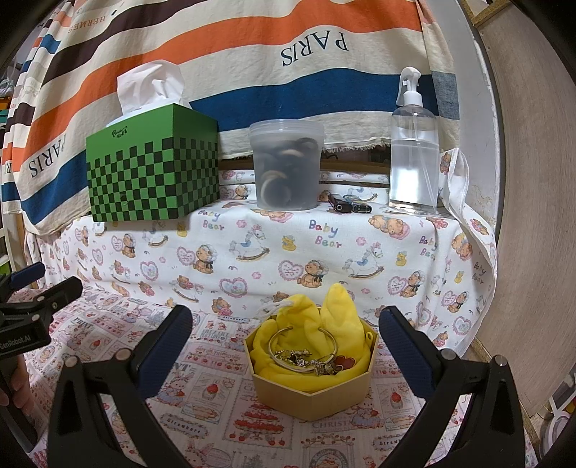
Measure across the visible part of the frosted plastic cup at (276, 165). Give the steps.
True size ~ 7.8 cm
Opposite edges: (253, 165), (319, 165)
Size in the image = 319 - 253 = 66 px
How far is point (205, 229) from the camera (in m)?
0.249
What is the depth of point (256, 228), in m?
0.243
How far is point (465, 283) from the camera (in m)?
0.231
